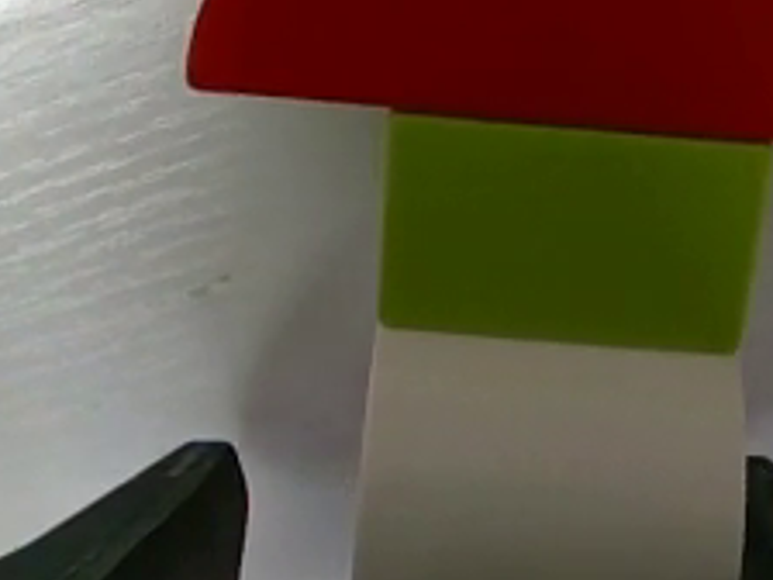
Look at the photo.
[request] what length is the yellow-green brick
[reply] 3.1 centimeters.
[request] Planning a pinch grasp on the yellow-green brick: how wide is it?
[reply] 1.8 centimeters.
[request] Looking at this photo, what's the depth of the yellow-green brick?
[reply] 11.1 centimeters.
